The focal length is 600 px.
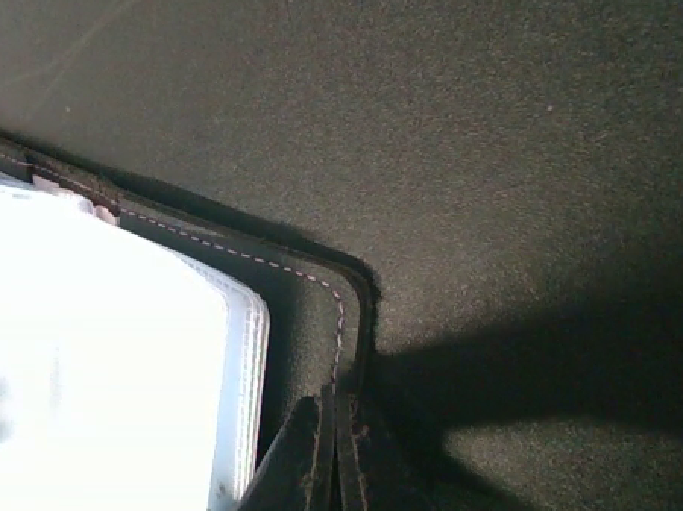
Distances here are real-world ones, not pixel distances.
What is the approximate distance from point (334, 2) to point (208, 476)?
0.088m

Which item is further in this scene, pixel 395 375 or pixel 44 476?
pixel 44 476

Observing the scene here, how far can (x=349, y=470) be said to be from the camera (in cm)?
7.3

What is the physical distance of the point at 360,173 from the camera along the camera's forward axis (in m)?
0.089

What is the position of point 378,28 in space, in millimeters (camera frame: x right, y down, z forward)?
(5, -32, 82)

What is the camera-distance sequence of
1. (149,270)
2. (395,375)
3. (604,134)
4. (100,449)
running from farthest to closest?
(100,449) → (149,270) → (395,375) → (604,134)

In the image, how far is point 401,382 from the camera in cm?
9.2

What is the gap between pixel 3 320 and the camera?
0.145 m

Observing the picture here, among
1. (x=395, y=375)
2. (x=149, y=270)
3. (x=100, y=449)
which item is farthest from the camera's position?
(x=100, y=449)

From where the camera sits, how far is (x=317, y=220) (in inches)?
3.77

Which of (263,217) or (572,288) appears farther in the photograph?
(263,217)

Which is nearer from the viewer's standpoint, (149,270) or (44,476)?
(149,270)

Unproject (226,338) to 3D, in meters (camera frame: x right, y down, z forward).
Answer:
(-0.021, 0.015, 0.107)

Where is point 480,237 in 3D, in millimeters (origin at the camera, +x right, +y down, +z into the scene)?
(18, -2, 79)

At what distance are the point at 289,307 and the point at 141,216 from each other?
0.132 ft

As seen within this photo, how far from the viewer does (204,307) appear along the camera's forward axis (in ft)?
0.352

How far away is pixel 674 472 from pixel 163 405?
0.088m

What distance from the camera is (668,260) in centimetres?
6.7

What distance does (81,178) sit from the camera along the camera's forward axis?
0.434 ft

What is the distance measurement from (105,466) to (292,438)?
77 millimetres

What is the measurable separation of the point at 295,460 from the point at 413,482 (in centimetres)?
1.5

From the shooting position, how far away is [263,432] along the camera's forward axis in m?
0.116

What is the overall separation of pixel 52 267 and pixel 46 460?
0.053 meters
